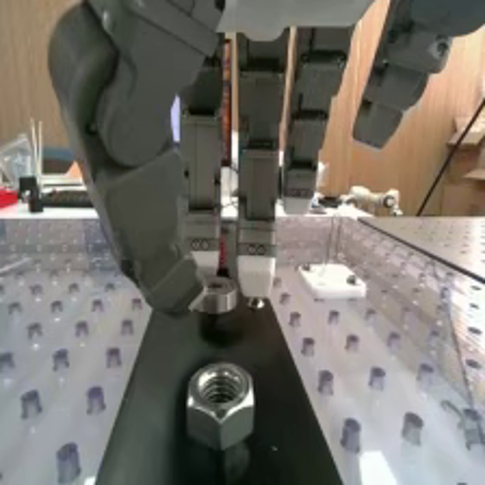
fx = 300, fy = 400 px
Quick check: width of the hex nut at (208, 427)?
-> 1.7 centimetres.
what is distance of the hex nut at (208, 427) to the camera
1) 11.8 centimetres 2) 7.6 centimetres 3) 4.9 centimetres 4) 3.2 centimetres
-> 2) 7.6 centimetres
